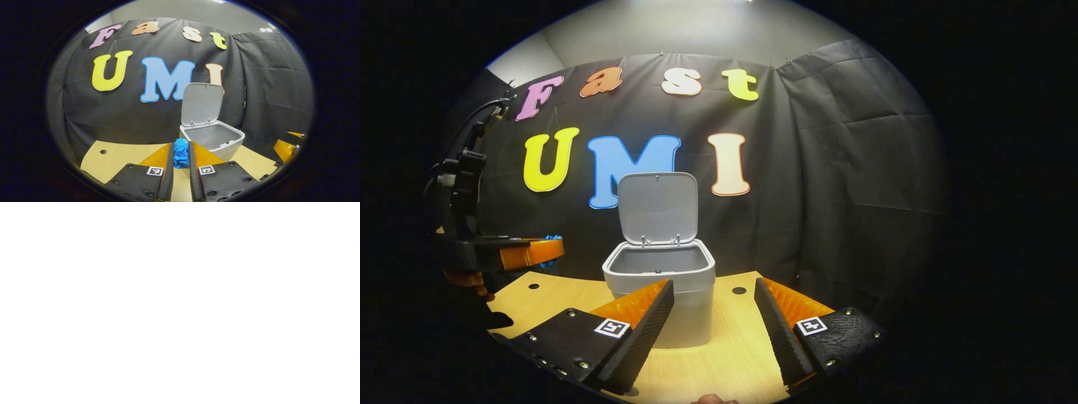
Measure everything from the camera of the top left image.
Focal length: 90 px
The distance between the camera and the garbage bin at (215,140) comes out to 47.0 cm.
In this photo, of the surface at (185,164) and the surface at (124,144), the more distant one is the surface at (124,144).
In this image, the depth of the crumpled paper at (181,153) is roughly 10.5 cm.
Along the camera's viewing axis, the surface at (115,78) is 51.6 cm out.
